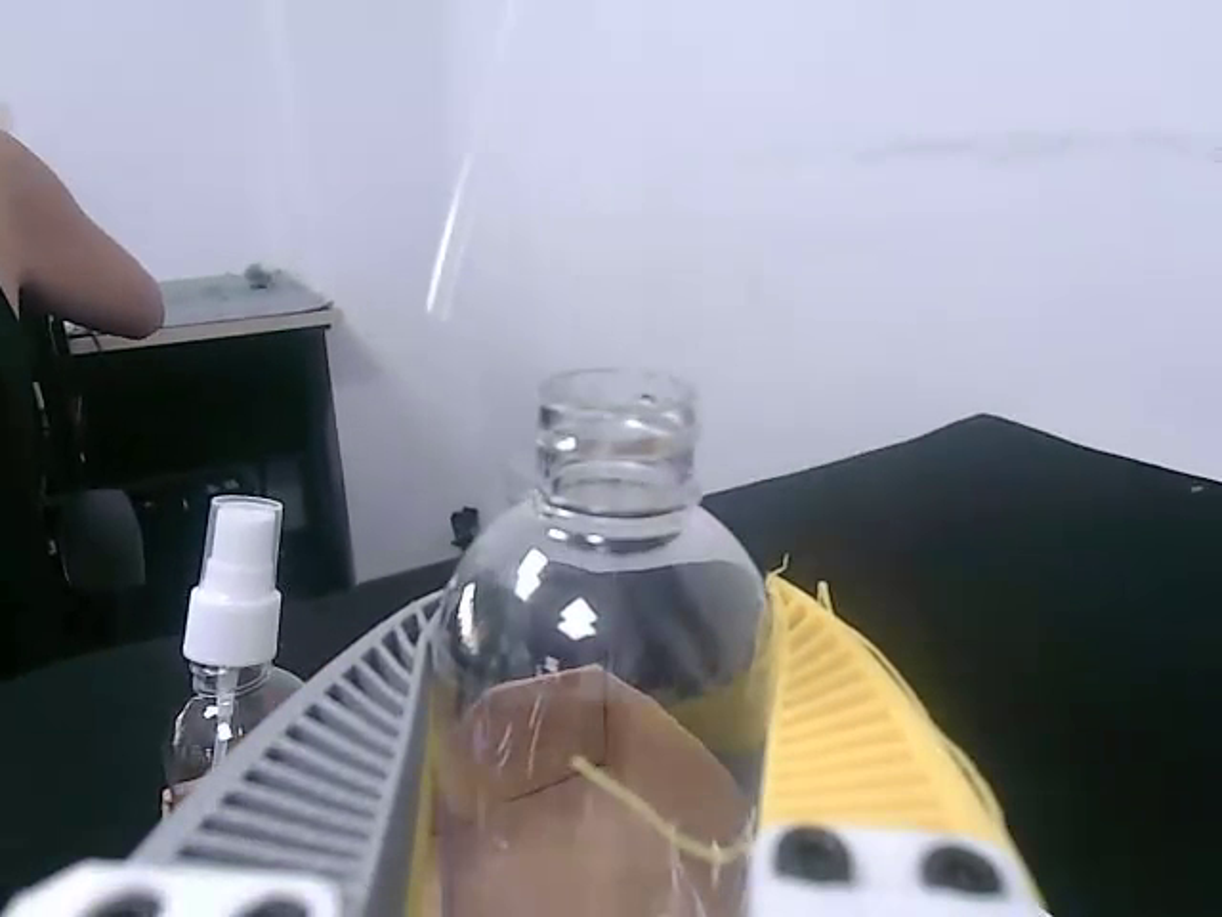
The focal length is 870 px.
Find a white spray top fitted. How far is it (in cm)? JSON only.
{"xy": [235, 600], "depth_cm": 23.2}
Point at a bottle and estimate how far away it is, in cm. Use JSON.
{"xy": [231, 639], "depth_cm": 23.3}
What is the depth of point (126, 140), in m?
1.77
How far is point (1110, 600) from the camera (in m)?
0.48
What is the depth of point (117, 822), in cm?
33.9
